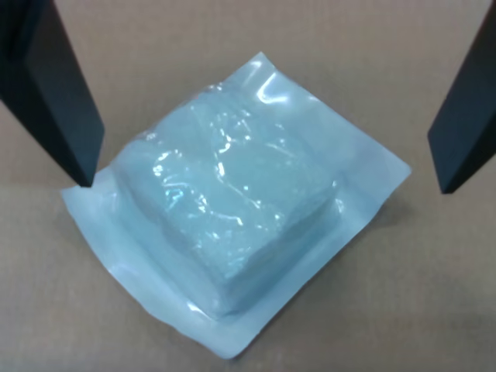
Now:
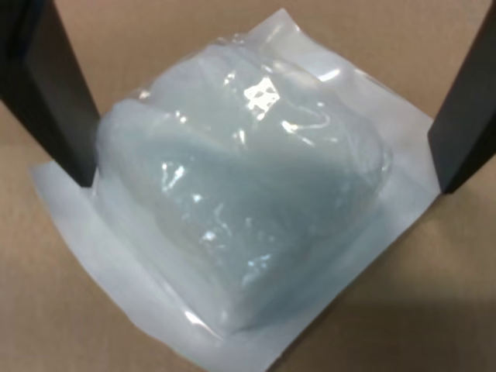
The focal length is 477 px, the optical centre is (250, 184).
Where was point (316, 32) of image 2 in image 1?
[299, 73]
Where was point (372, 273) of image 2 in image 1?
[327, 275]
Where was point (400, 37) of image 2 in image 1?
[368, 80]
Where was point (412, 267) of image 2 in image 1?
[360, 272]
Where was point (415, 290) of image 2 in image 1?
[360, 290]
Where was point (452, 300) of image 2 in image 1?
[389, 299]
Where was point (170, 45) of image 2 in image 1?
[176, 81]
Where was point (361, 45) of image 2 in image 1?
[335, 86]
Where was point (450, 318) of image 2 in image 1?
[386, 313]
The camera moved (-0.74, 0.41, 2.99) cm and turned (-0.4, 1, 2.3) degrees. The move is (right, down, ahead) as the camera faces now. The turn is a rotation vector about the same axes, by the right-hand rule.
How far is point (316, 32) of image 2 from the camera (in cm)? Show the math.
Same point in image 1: (299, 73)
Lens distortion: small
Corrected for the turn = (299, 73) rotated by (0.4, -1, -2.3) degrees = (286, 68)
Disparity in y = 68 − 32 = 36 px
Pixels from centre = 68 − 184 = -116 px
Depth = (focal length × move down − pixels from centre × move ahead) / disparity = (477 × 0.41 − (-116) × 2.99) / 36 = (195.57 − (-346.84)) / 36 = 542.41 / 36 = 15.1 cm
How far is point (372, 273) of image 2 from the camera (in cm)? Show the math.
Same point in image 1: (327, 275)
Lens distortion: small
Corrected for the turn = (327, 275) rotated by (0.4, -1, -2.3) degrees = (322, 268)
Disparity in x = 322 − 372 = -50 px
Pixels from centre = 322 − 250 = 72 px
Depth = (focal length × move right − pixels from centre × move ahead) / disparity = (477 × (-0.74) − 72 × 2.99) / (-50) = (-352.98 − 215.28) / (-50) = -568.26 / (-50) = 11.4 cm
